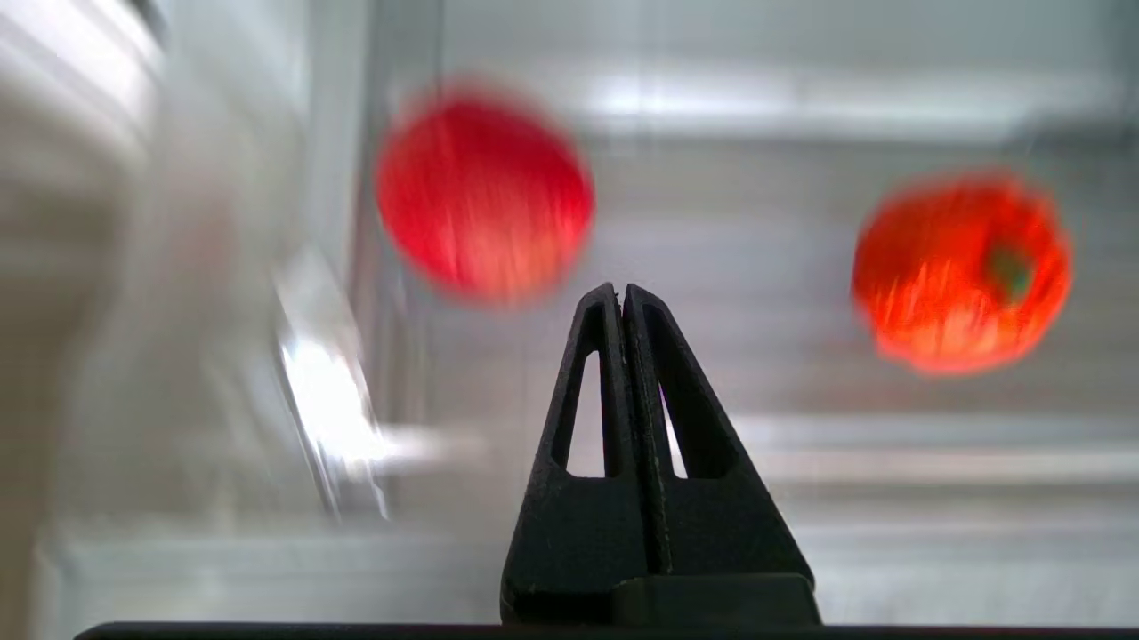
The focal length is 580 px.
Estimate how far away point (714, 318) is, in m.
0.255
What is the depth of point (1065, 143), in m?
0.279
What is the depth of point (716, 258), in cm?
25.9
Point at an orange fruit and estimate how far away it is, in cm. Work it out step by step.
Location: (961, 272)
Opposite edges: (939, 182), (986, 368)
Size in pixels = √((986 - 939)² + (368 - 182)²) = 192 px
Real size ≈ 7.7 cm
Distance from the camera = focal length × real size / size in pixels = 580 × 7.7 / 192 = 23.3 cm
